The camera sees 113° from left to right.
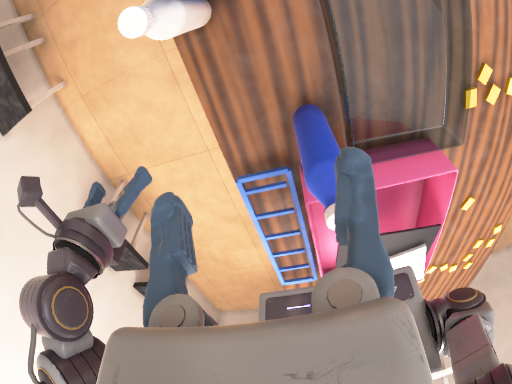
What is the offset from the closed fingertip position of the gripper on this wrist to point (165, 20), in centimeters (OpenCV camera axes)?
(-10.2, -18.9, 11.0)

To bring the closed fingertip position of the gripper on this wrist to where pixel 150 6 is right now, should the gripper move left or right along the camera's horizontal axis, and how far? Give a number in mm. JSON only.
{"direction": "left", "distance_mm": 115}

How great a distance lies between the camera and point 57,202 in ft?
3.807

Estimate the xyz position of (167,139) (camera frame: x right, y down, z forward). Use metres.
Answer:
(-0.512, -0.304, 1.420)

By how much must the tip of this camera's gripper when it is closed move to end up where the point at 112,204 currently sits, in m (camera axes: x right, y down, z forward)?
(-0.160, 0.016, 0.133)

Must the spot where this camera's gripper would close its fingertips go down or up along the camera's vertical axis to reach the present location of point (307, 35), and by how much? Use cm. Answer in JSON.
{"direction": "up", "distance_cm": 29.1}

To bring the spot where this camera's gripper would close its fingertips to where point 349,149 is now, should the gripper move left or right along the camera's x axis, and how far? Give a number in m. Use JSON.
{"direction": "right", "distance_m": 0.038}

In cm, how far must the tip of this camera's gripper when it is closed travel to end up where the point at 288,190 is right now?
54.9

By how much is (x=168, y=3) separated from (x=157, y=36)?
43 mm

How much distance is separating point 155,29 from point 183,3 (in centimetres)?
6.1

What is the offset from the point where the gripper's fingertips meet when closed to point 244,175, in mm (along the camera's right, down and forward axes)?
(-28, -37, 484)

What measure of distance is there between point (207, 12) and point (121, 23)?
0.734 ft

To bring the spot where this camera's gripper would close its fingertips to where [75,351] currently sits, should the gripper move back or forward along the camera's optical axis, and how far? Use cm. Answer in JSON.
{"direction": "forward", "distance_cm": 3.5}

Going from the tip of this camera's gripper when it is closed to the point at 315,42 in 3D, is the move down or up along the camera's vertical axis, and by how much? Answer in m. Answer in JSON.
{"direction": "up", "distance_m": 0.281}

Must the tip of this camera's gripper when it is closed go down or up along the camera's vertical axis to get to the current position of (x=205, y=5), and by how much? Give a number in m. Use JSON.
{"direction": "up", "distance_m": 0.309}

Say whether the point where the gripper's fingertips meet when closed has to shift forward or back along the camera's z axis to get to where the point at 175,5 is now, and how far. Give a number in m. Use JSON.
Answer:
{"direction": "forward", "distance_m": 0.116}

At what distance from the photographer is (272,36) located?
0.424m

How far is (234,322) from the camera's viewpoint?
108.75 inches

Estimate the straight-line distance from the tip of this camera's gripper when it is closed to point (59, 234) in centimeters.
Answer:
21.6

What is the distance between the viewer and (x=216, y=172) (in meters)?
1.567
